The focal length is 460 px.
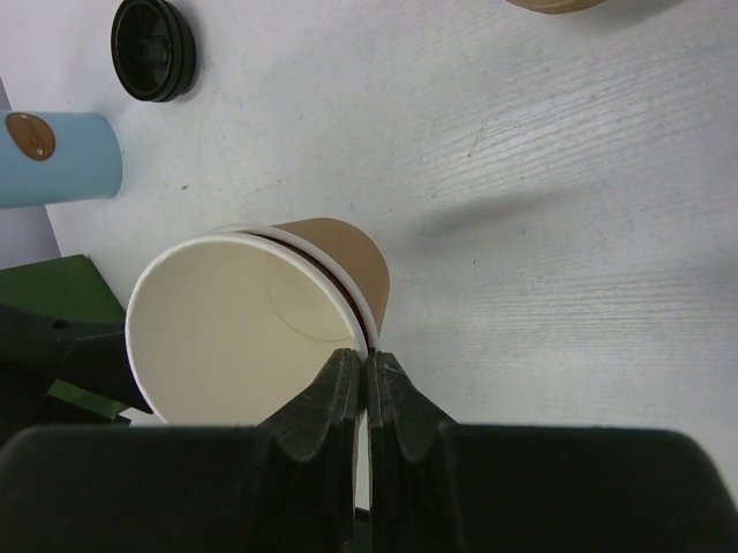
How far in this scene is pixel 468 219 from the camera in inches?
11.68

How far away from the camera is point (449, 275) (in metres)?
0.316

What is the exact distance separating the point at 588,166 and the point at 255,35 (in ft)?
0.917

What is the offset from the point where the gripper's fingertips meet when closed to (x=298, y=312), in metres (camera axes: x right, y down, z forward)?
(-0.030, -0.001, 0.067)

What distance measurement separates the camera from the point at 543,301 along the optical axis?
0.281 metres

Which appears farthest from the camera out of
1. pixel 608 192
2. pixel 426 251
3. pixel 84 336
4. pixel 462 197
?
pixel 426 251

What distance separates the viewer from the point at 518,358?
0.300 m

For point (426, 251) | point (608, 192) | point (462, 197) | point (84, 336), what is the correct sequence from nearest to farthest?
point (84, 336) < point (608, 192) < point (462, 197) < point (426, 251)

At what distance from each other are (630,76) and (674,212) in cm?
7.2

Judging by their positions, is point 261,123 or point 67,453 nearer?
point 67,453

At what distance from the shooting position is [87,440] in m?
0.031

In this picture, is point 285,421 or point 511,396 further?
point 511,396

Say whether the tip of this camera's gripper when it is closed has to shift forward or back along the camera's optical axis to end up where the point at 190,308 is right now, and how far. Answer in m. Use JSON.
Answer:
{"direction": "forward", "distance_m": 0.025}

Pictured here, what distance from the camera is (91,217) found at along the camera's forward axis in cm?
62.8

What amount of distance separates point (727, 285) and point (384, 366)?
0.208 meters

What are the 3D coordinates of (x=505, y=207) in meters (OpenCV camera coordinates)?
(0.086, -0.041, 0.281)

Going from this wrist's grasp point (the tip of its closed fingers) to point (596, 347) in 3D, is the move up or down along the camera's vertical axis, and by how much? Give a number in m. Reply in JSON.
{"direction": "down", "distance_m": 0.024}

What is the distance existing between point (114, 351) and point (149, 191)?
13.93 inches

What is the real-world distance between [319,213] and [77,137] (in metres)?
0.332

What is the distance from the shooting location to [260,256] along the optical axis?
0.636ft

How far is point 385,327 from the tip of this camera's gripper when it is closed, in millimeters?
213

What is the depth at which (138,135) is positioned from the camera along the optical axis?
0.506m

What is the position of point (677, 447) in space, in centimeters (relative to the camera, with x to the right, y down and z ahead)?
(2.2, 1.2, 3.1)

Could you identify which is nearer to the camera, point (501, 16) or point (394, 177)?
point (501, 16)

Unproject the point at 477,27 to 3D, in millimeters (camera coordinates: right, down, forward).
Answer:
(65, -145, 264)

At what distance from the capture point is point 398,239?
33.3 cm

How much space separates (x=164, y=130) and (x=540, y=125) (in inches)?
15.22
